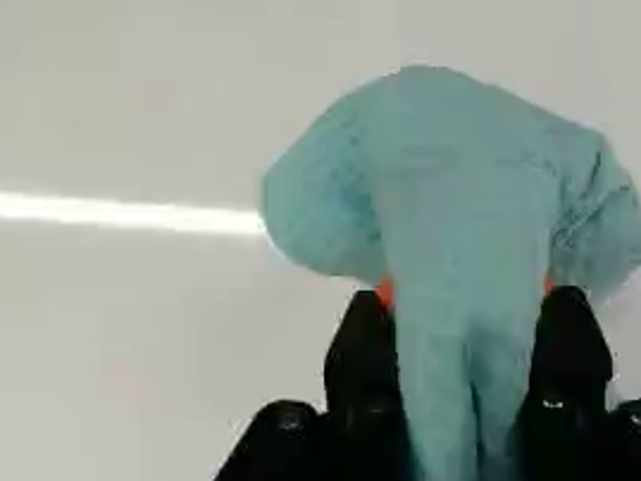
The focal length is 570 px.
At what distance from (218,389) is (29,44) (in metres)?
0.284

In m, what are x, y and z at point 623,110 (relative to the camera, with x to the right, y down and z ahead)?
(0.172, -0.074, 0.293)

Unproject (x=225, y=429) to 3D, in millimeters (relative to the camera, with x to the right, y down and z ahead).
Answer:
(-39, 83, 284)

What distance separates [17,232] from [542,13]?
333mm

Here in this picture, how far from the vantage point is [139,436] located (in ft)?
0.963

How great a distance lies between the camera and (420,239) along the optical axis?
13.4 cm

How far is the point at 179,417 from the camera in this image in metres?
0.292

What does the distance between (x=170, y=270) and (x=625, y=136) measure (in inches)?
10.06

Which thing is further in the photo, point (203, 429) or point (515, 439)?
point (203, 429)

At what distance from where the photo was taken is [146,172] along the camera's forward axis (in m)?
0.357

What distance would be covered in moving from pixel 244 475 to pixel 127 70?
0.331 m

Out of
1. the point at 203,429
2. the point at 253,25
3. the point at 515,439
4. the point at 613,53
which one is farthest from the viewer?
the point at 253,25

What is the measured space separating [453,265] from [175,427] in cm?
20.3

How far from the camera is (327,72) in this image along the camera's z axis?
356mm

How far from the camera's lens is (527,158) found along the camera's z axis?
0.143 meters

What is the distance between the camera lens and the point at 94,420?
0.991 feet

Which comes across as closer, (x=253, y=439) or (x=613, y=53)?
(x=253, y=439)

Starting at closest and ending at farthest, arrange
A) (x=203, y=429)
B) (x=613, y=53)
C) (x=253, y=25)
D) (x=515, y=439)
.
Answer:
(x=515, y=439) → (x=203, y=429) → (x=613, y=53) → (x=253, y=25)

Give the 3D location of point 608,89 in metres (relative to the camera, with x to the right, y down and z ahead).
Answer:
(0.168, -0.088, 0.301)

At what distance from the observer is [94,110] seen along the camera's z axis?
38.6 cm

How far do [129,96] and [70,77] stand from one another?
0.048 metres

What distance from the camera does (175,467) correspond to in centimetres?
28.3

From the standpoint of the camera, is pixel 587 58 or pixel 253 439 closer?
pixel 253 439
